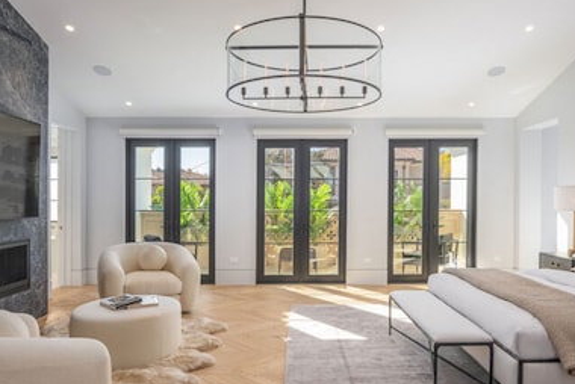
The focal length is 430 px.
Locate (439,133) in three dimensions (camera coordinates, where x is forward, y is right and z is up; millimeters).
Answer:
(6301, 2255, 855)

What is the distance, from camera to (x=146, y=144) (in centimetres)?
665

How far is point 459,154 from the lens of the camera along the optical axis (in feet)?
21.2

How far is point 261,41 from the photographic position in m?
4.63

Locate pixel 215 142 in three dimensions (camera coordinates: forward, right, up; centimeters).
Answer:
(656, -105, 72)

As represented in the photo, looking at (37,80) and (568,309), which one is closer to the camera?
(568,309)

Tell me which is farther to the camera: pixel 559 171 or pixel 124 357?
pixel 559 171

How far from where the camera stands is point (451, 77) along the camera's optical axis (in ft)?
17.6

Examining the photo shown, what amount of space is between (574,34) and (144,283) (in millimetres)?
5265

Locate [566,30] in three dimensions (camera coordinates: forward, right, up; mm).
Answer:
(4413, 2923, 1681)

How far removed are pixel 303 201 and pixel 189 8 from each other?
314 cm

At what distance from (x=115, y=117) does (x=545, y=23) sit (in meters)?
5.70

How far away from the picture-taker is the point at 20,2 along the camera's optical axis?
4399 mm

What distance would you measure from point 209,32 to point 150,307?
2.86 meters

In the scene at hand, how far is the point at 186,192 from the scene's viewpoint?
6.60 meters

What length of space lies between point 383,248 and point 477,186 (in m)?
1.69

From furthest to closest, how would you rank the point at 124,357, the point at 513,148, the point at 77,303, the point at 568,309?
the point at 513,148 → the point at 77,303 → the point at 124,357 → the point at 568,309

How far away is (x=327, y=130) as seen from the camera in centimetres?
635

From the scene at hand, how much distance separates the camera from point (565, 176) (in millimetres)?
5095

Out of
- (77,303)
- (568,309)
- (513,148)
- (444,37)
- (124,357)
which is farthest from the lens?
(513,148)

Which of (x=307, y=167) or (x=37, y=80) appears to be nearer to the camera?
(x=37, y=80)

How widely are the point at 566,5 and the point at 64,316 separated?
5979 mm

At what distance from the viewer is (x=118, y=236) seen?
6.58m
